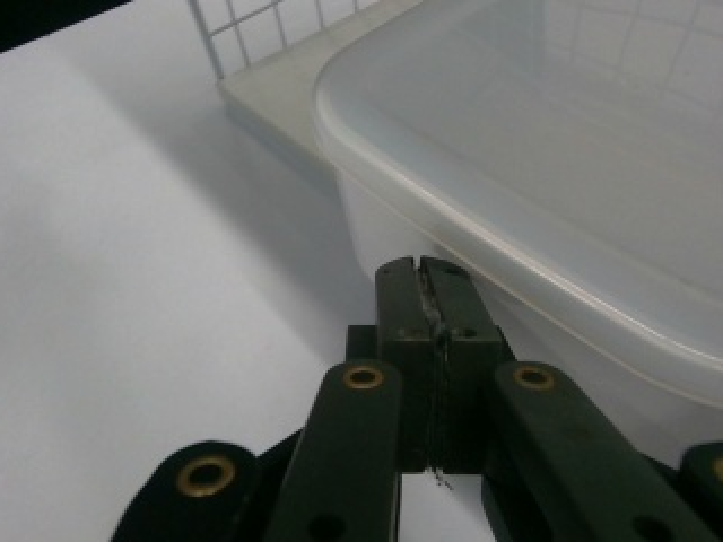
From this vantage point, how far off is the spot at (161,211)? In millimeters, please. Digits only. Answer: 219
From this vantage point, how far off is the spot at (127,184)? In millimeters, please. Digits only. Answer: 233
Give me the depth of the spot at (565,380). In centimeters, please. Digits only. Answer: 7.0
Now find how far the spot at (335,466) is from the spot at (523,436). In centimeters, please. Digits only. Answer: 2.3
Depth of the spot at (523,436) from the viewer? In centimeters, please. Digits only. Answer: 6.0
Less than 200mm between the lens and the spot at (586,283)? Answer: yes
